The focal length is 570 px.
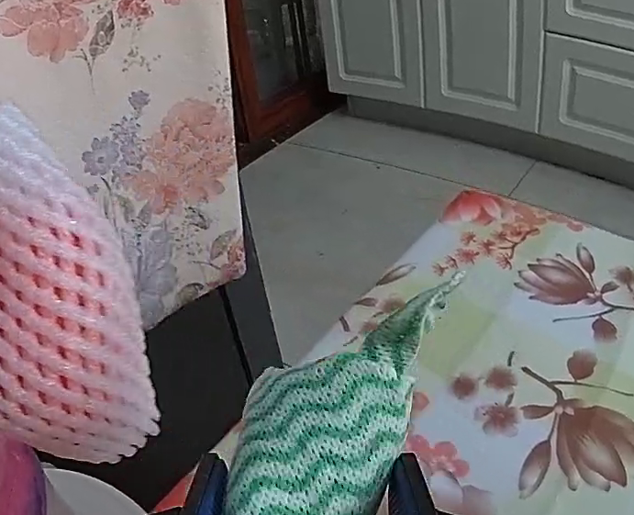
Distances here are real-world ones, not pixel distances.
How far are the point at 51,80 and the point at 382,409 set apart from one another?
43.4cm

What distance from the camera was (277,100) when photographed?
2035mm

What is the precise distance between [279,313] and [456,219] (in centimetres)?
89.0

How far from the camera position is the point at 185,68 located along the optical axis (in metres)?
0.53

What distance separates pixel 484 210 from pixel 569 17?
4.026 ft

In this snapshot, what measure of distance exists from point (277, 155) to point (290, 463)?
1797mm

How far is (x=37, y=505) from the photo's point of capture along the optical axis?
10.73 inches

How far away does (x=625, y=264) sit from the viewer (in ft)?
1.06

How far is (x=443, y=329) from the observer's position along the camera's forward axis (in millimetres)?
300

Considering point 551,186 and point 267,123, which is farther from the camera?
point 267,123

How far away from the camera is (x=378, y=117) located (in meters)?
1.94

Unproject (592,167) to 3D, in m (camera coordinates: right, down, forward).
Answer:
(0.797, -0.282, 1.505)

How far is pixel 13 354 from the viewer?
0.482 ft

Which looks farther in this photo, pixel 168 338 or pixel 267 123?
pixel 267 123

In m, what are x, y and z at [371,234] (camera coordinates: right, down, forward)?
(0.137, -0.059, 1.432)

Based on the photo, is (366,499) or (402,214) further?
(402,214)

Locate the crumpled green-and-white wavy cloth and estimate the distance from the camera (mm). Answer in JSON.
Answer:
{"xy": [313, 490], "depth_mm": 97}

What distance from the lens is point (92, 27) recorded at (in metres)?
0.44
